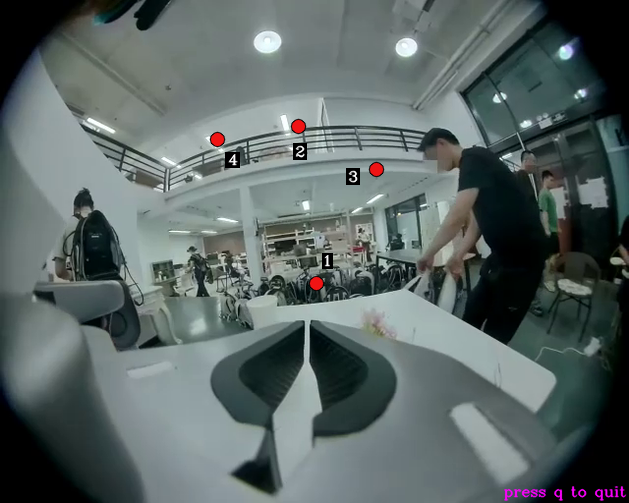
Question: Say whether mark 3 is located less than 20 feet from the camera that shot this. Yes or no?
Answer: yes

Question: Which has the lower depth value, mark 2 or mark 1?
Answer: mark 1

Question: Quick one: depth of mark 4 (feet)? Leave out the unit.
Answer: 14.7

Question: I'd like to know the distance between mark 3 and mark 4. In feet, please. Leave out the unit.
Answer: 19.5

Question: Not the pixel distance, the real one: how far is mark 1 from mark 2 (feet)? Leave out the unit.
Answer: 18.4

